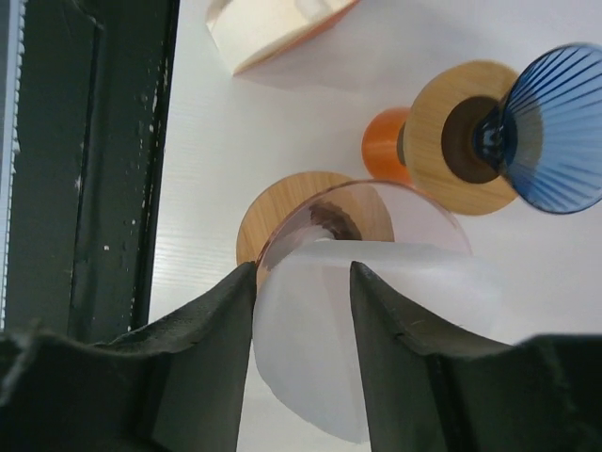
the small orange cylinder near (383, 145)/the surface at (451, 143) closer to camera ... the surface at (451, 143)
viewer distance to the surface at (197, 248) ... 39.6cm
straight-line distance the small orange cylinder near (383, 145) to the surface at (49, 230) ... 34.2cm
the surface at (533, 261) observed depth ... 48.7cm
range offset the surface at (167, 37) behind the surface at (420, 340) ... 28.6cm
